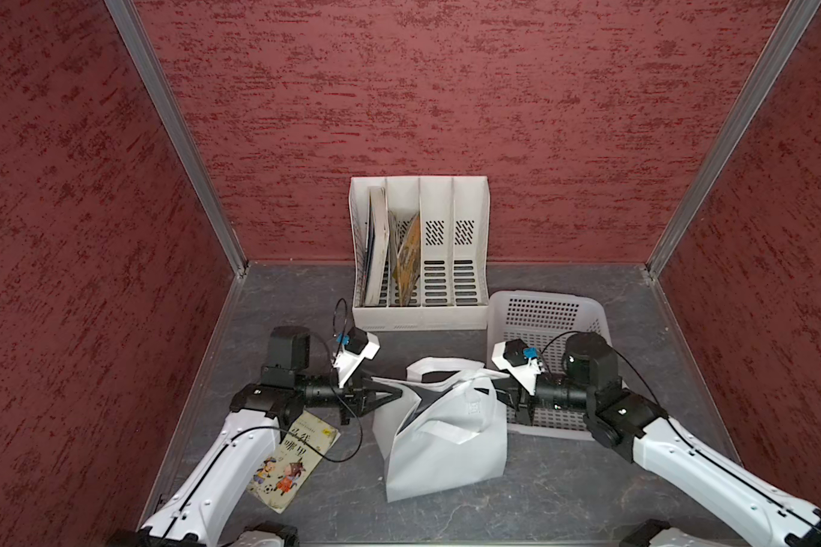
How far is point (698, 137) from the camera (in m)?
0.97
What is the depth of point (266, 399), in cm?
59.2
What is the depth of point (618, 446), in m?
0.59
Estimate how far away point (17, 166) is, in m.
0.59
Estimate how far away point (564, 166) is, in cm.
103.1
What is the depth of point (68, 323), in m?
0.68
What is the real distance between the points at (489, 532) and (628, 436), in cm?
37.6
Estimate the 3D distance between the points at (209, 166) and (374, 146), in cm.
39.8
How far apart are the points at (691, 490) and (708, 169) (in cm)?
79.8
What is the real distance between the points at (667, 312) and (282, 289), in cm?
105.6
